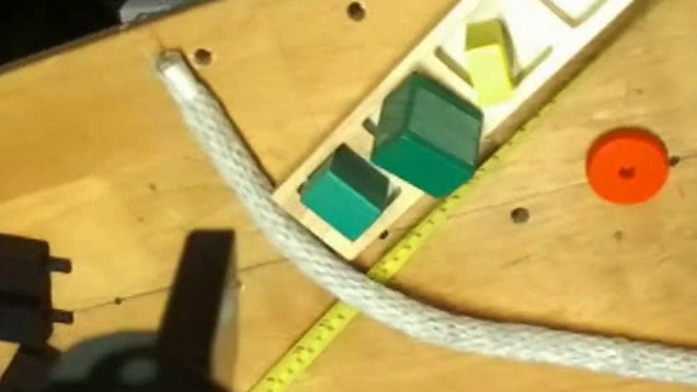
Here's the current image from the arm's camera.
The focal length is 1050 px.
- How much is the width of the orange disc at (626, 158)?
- 37 mm
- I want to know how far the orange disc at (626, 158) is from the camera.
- 484 mm
